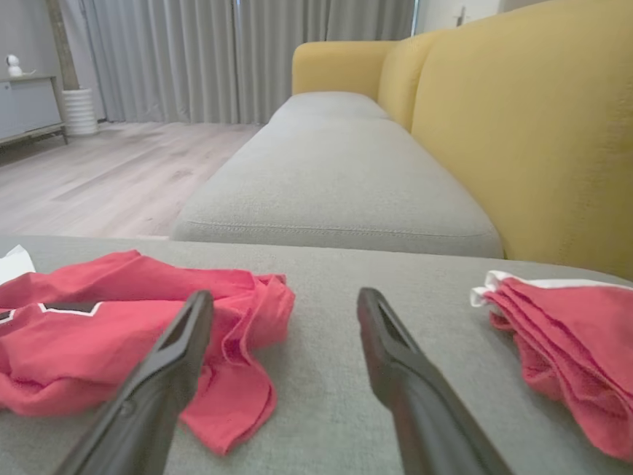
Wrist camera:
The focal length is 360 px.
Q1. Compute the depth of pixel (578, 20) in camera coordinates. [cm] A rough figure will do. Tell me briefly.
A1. 55 cm from the camera.

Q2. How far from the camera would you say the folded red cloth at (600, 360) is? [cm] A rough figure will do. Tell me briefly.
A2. Estimated at 20 cm.

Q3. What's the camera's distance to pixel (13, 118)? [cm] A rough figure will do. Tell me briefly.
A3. It's 216 cm away.

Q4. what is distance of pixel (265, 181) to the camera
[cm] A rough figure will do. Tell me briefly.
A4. Approximately 68 cm.

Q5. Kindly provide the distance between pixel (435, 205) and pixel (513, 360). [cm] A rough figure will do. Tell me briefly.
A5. Just about 40 cm.

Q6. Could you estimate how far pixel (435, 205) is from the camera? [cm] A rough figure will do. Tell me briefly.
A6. Roughly 62 cm from the viewpoint.

